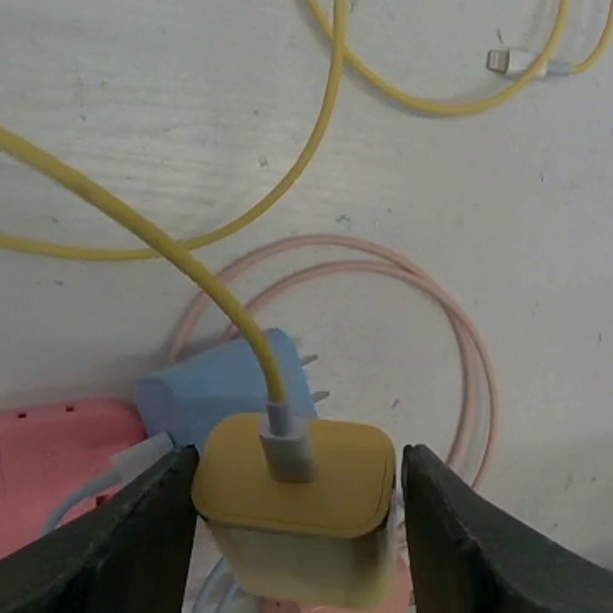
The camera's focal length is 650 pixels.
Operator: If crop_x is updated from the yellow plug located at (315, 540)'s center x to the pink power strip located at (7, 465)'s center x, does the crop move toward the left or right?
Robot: Left
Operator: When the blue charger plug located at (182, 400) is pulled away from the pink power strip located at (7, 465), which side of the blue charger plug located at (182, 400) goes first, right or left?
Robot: Right
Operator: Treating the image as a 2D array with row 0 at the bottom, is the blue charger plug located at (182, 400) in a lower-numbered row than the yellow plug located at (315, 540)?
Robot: No
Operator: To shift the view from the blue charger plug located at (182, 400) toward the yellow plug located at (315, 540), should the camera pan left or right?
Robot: Right
